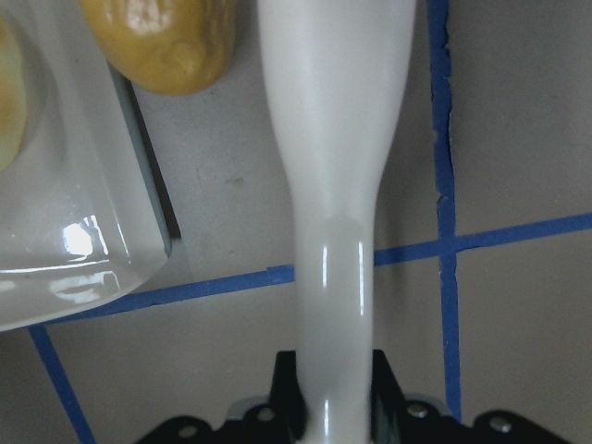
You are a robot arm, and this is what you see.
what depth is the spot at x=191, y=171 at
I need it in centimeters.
21.7 cm.

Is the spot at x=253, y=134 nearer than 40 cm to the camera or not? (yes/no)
Yes.

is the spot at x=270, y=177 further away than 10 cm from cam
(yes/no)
Yes.

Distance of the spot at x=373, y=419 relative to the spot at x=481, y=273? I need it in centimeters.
13.8 cm.

